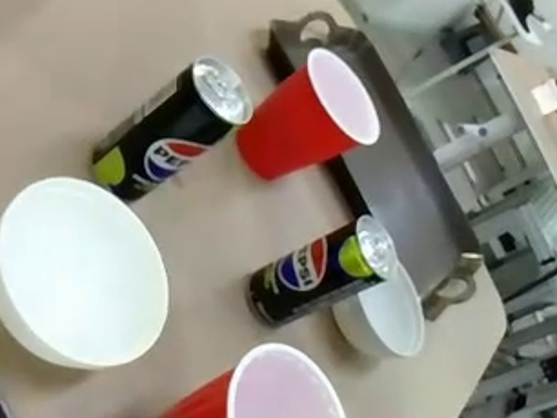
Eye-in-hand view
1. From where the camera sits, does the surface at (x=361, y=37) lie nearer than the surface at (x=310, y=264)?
no
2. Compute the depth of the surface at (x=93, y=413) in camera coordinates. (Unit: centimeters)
around 36.8 cm
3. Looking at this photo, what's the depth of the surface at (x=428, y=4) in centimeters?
around 383.1 cm
